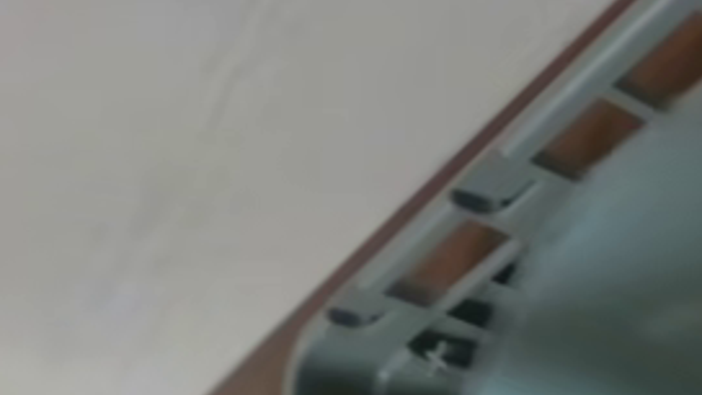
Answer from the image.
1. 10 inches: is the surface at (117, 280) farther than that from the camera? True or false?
True
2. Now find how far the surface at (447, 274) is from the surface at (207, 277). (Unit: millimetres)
Looks like 333 millimetres.
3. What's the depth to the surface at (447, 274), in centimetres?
33.9 centimetres.
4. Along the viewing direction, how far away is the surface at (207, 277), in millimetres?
636 millimetres.
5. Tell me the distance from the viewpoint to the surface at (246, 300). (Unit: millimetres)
Maybe 661 millimetres.
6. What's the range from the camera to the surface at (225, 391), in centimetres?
Its depth is about 75.8 centimetres.
